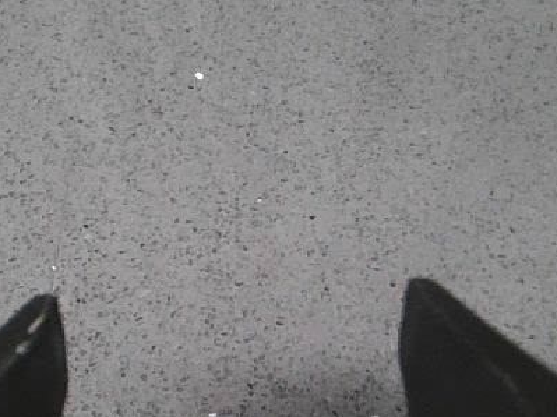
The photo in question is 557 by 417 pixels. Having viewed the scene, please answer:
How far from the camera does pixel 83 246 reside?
0.316 m

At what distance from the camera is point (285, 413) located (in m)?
0.289

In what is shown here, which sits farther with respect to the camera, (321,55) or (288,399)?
(321,55)

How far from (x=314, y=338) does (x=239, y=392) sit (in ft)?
0.131

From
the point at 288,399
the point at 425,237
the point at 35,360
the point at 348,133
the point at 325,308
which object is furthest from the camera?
the point at 348,133

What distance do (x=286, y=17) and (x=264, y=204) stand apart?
0.129 m

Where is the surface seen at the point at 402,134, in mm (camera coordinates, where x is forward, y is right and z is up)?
(364, 65, 39)

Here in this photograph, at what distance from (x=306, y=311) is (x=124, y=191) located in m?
0.104

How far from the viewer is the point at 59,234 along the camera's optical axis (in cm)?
31.8

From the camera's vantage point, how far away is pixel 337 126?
0.363 meters

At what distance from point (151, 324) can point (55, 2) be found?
20.9cm

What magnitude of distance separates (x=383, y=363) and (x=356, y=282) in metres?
0.037

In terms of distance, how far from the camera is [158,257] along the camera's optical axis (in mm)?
317

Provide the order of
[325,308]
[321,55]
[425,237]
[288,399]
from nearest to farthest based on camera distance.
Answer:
[288,399] → [325,308] → [425,237] → [321,55]

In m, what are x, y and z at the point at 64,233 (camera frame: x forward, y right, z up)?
(0.319, -0.100, -0.012)

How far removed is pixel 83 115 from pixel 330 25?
0.501 feet

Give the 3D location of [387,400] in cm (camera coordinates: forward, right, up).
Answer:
(29.5, 4.4, -7.8)

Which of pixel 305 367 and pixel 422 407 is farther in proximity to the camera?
pixel 305 367

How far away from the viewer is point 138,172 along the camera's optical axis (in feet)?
1.110

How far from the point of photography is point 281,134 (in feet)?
1.173

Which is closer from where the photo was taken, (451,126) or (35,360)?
(35,360)

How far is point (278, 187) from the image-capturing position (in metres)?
0.342

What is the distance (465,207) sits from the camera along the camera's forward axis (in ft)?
1.133
